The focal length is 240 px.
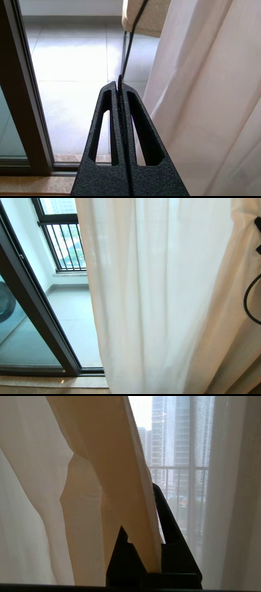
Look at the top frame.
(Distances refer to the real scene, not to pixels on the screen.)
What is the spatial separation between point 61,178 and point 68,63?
3.162ft

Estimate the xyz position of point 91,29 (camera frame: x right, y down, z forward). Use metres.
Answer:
(-0.362, -0.620, 2.185)

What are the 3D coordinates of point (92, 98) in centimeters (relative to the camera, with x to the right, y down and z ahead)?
(-25.0, 0.7, 156.0)

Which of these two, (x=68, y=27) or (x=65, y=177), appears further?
(x=68, y=27)

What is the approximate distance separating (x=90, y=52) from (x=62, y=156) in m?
0.975

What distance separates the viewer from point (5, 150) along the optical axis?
102.6 cm

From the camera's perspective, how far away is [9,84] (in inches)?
28.20

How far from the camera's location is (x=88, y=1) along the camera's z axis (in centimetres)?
213.6

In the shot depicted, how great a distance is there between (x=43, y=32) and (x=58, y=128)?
1.120m

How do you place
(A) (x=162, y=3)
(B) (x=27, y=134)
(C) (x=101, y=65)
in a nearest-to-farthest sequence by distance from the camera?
(B) (x=27, y=134) < (A) (x=162, y=3) < (C) (x=101, y=65)

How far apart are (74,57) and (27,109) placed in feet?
3.696

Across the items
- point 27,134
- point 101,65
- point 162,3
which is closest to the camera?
point 27,134

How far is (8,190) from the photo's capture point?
3.349 ft

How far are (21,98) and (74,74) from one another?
973 mm

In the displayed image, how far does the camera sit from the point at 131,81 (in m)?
1.707

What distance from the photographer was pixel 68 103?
1515 millimetres

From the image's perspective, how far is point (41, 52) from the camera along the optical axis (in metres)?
1.879

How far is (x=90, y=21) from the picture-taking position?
2.283m

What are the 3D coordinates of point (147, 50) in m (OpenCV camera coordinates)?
(0.125, -0.375, 2.004)

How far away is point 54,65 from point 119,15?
0.853 m

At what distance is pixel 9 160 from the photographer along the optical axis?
1.058 metres

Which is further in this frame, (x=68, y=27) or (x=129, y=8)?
(x=68, y=27)
